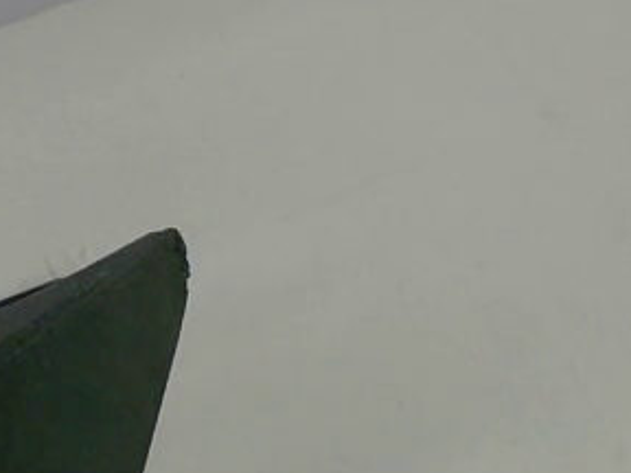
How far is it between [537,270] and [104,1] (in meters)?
0.389

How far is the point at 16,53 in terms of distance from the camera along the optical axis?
65.6 centimetres

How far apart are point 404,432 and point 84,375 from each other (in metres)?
0.371

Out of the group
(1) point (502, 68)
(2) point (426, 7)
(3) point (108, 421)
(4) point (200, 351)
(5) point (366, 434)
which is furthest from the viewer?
(2) point (426, 7)

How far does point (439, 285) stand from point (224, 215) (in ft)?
0.474

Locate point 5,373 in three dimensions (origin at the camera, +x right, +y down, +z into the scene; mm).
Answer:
(-32, 14, 98)

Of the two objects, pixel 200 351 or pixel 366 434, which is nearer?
pixel 366 434

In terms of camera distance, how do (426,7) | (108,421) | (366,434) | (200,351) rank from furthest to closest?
1. (426,7)
2. (200,351)
3. (366,434)
4. (108,421)

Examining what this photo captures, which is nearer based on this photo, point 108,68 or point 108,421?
point 108,421

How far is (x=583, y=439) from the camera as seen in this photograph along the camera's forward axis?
17.66 inches

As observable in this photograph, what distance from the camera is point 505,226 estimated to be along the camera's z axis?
0.514 m

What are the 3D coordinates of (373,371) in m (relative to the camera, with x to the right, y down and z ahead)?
(0.034, 0.075, 0.490)

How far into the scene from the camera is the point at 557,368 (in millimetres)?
468

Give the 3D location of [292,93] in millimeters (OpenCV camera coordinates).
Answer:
(-15, -98, 592)

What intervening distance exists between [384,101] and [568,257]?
165mm

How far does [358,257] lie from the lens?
1.721ft

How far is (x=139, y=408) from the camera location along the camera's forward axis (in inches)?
5.38

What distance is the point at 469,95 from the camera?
565mm

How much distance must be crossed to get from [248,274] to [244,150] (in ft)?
0.299

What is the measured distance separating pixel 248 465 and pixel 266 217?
150 millimetres

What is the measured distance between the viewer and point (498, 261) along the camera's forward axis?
1.657 ft

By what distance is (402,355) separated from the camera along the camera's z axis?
49.1cm
